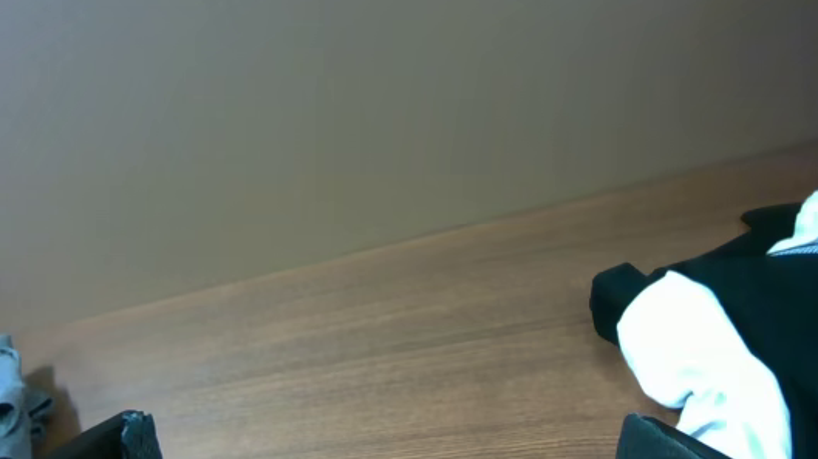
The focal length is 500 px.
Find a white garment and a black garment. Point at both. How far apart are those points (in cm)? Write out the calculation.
White garment: pixel (699, 373), depth ≈ 28.3 cm
Black garment: pixel (803, 302), depth ≈ 32.0 cm
Offset across the image ≈ 9.8 cm
Depth offset = 32.0 - 28.3 = 3.7 cm
Distance = sqrt(offset across the image^2 + depth offset^2) = sqrt(9.8^2 + 3.7^2) = 10.5 cm
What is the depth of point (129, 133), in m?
0.61
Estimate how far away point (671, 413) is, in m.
0.30
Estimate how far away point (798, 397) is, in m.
0.27
